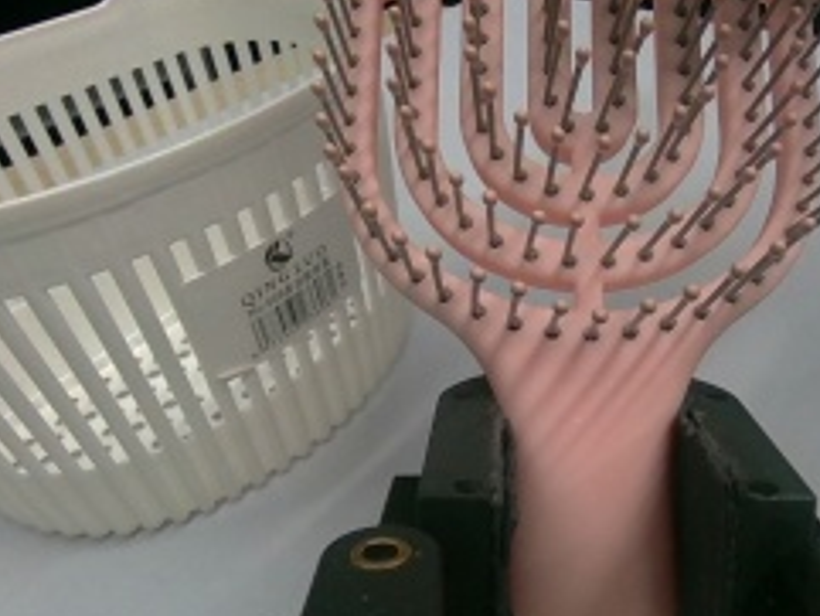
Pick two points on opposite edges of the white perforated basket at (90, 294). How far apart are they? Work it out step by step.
True size: about 14.7 cm
Opposite edges: (28, 32), (154, 526)
Apparent size = sqrt((154 - 28)^2 + (526 - 32)^2) = 510 px
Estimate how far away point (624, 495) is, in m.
0.09
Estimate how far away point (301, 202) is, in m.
0.17
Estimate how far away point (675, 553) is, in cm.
9.1
